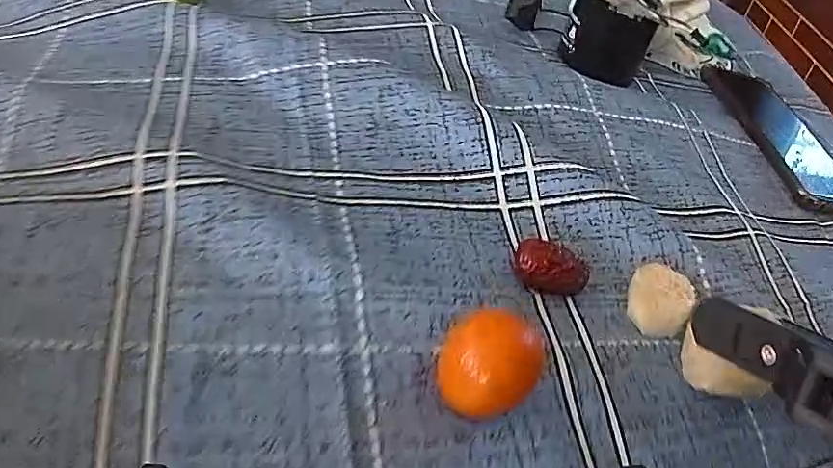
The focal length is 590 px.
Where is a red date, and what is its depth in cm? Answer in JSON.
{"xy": [550, 265], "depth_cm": 21.9}
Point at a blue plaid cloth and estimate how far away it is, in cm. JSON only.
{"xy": [302, 200], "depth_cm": 22.7}
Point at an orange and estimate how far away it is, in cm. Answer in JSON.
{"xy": [487, 364], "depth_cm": 17.2}
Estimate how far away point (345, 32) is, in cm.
31.7
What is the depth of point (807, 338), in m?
0.145
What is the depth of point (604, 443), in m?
0.192
